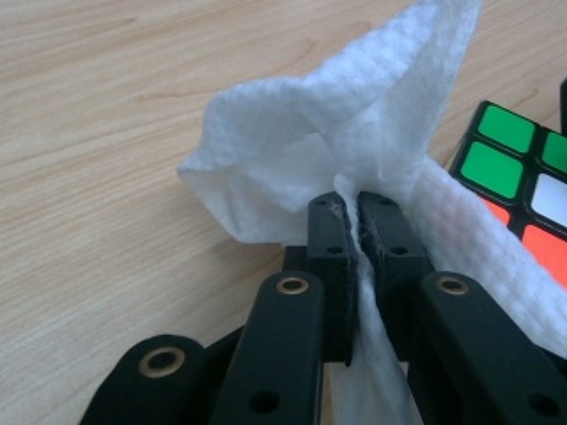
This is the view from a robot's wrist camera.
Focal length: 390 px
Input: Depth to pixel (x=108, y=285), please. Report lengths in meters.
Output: Around 0.130m
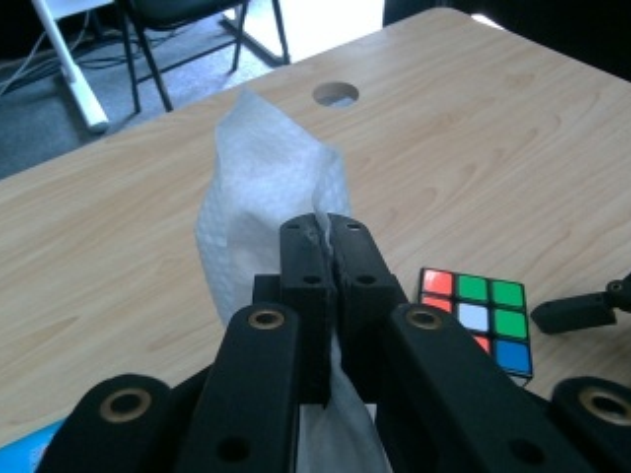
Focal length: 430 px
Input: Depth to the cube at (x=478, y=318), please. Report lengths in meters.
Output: Around 0.229m
